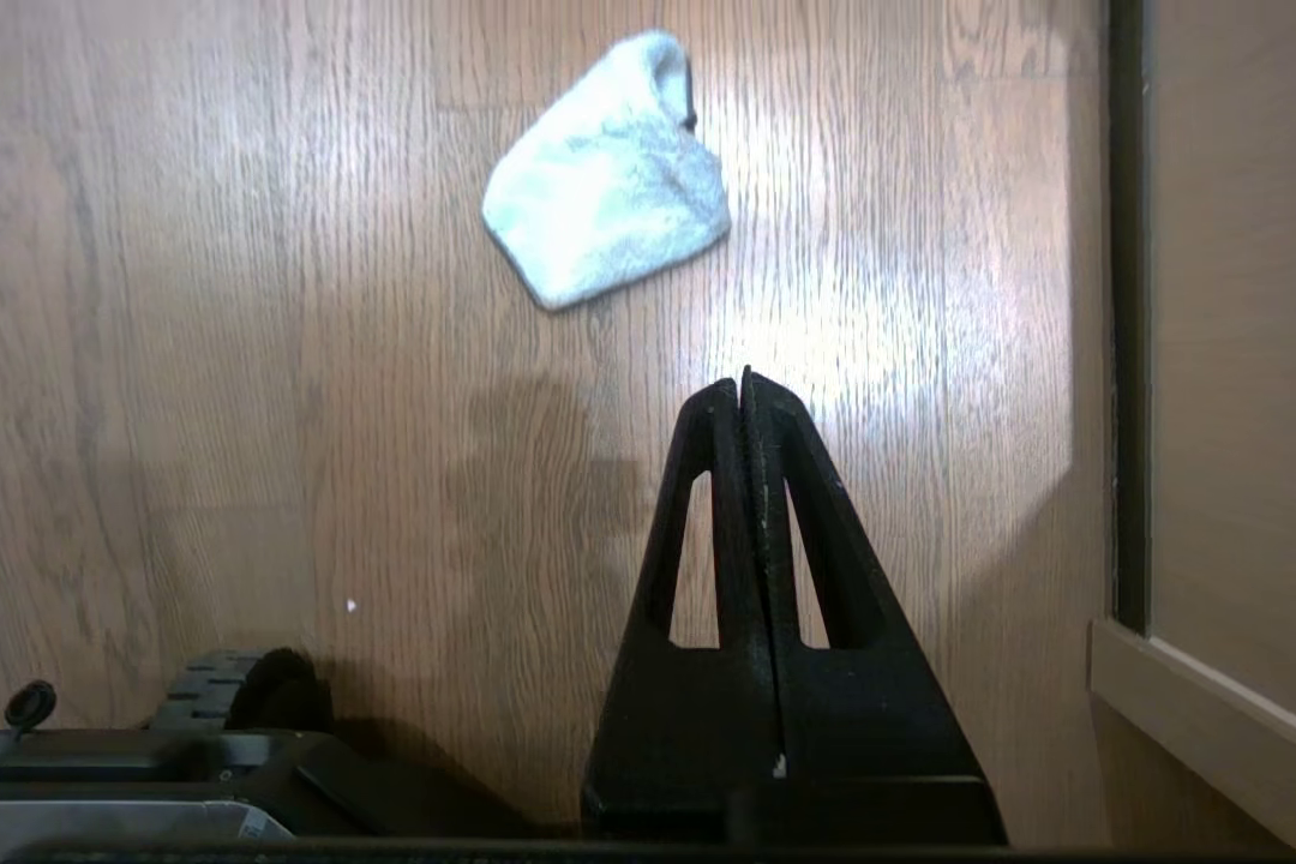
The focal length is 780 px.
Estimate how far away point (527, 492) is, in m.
0.59
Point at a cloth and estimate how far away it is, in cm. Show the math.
Position in the image: (610, 179)
Edges: (484, 220), (694, 133)
Size in pixels = sqrt((694 - 484)**2 + (220 - 133)**2) = 227 px
Real size ~ 16.4 cm
Depth = focal length * real size / size in pixels = 780 * 16.4 / 227 = 56.4 cm
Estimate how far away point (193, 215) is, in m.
0.59
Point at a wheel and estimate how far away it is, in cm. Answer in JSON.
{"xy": [233, 689], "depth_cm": 50.0}
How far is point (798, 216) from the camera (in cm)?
58.3
